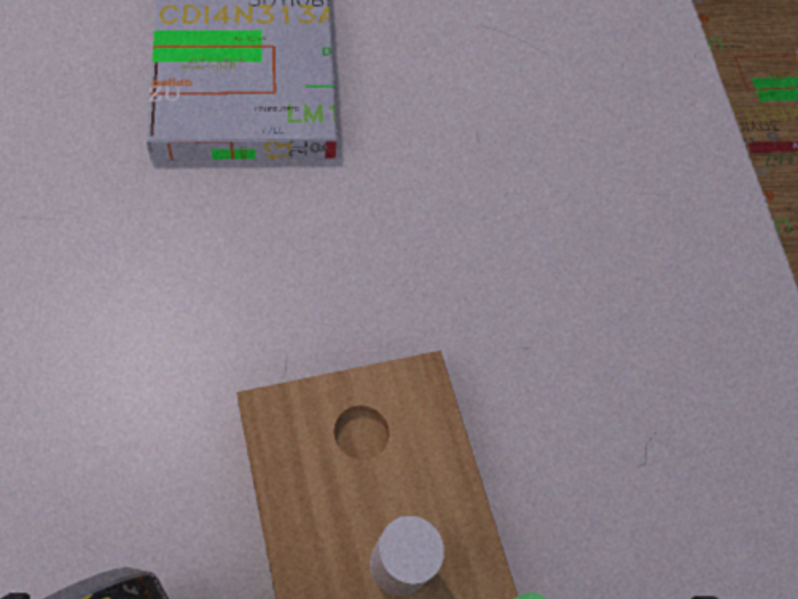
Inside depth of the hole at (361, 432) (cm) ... 0.6 cm
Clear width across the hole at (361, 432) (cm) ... 1.8 cm
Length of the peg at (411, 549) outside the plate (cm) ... 2.8 cm
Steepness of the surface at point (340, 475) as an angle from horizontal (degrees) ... 0°
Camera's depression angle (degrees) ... 64°
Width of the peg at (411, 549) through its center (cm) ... 1.7 cm
